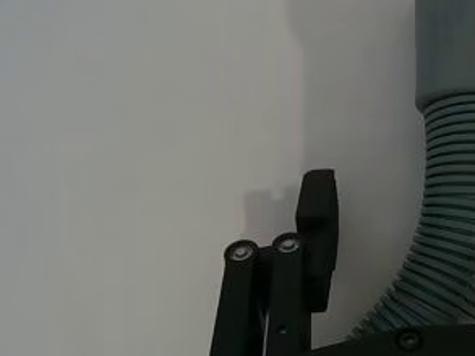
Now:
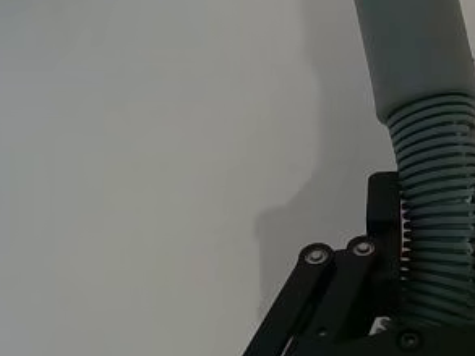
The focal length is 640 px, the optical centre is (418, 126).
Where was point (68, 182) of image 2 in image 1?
[32, 123]
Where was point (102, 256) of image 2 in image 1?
[74, 200]
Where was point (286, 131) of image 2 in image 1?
[265, 61]
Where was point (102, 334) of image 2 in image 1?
[78, 282]
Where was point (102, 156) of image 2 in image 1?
[68, 94]
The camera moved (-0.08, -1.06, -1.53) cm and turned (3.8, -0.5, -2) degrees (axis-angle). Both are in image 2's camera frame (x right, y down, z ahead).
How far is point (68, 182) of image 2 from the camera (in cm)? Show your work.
Same point in image 1: (32, 123)
Lens distortion: small
Without the rotation = (32, 123) rotated by (-3.8, 0.5, 2) degrees = (39, 152)
Parallax in y = 152 - 182 = -30 px
Pixels from centre = 152 - 126 = 26 px
Depth = (focal length * move down - pixels from centre * move ahead) / parallax = (640 * (-1.06) - 26 * (-1.53)) / (-30) = (-678.4 - (-39.78)) / (-30) = -638.62 / (-30) = 21.3 cm
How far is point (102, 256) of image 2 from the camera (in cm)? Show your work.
Same point in image 1: (74, 200)
Lens distortion: small
Without the rotation = (74, 200) rotated by (-3.8, 0.5, 2) degrees = (75, 231)
Parallax in x = 75 - 102 = -27 px
Pixels from centre = 75 - 418 = -343 px
Depth = (focal length * move right - pixels from centre * move ahead) / parallax = (640 * (-0.08) - (-343) * (-1.53)) / (-27) = (-51.2 - 524.79) / (-27) = -575.99 / (-27) = 21.3 cm
